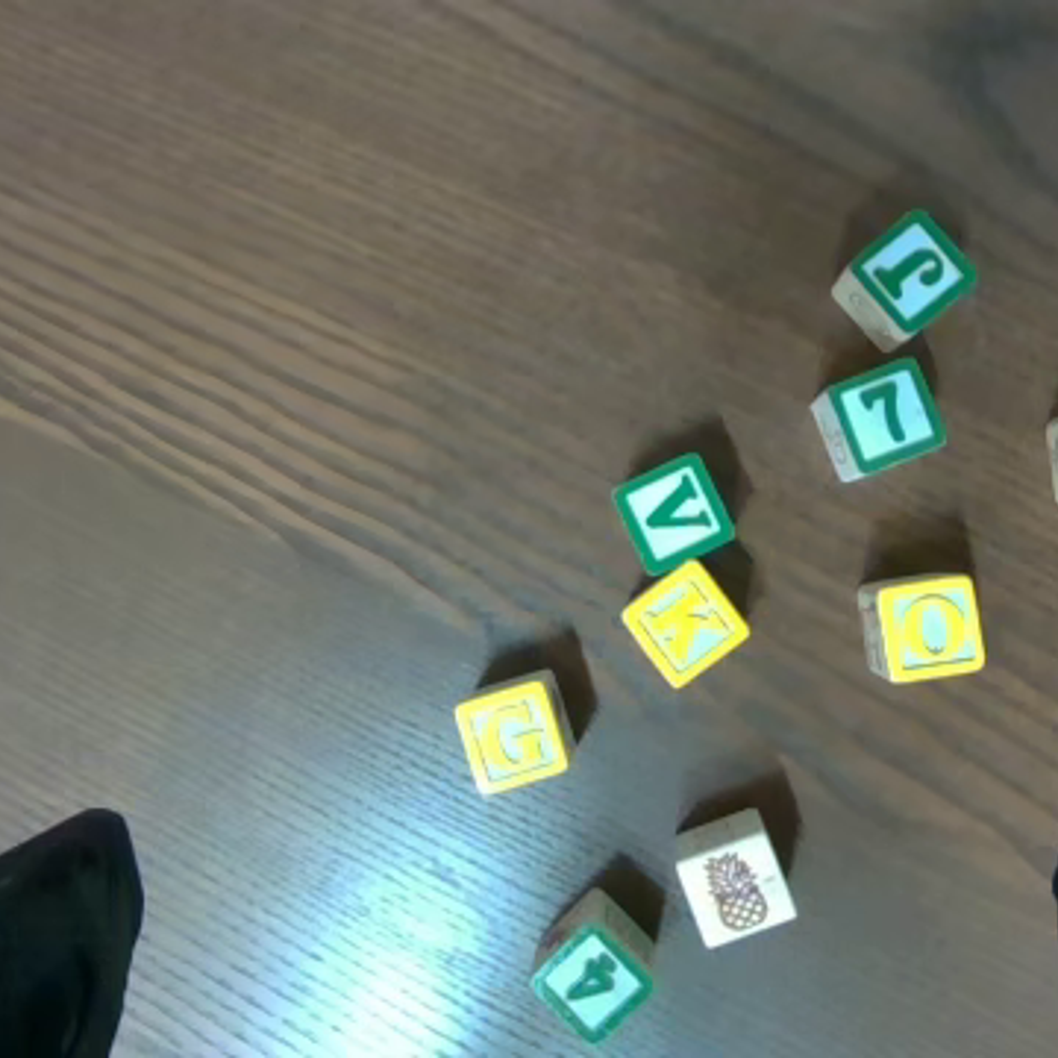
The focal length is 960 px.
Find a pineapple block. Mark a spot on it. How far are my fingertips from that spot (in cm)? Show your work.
Where the fingertips would meet: at (579, 867), depth: about 9.5 cm
Pineapple block: at (730, 877), depth: about 29.7 cm
Forward = object depth - fingertip depth = 29.7 - 9.5 = 20.2 cm
Right of the fingertips: about 4.5 cm
Down from the fingertips: about 7.4 cm
Total distance = sqrt(forward^2 + right^2 + down^2) = sqrt(20.2^2 + 4.5^2 + 7.4^2) = 22.0 cm
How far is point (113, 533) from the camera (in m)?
0.34
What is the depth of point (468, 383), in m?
0.34
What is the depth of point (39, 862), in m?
0.08
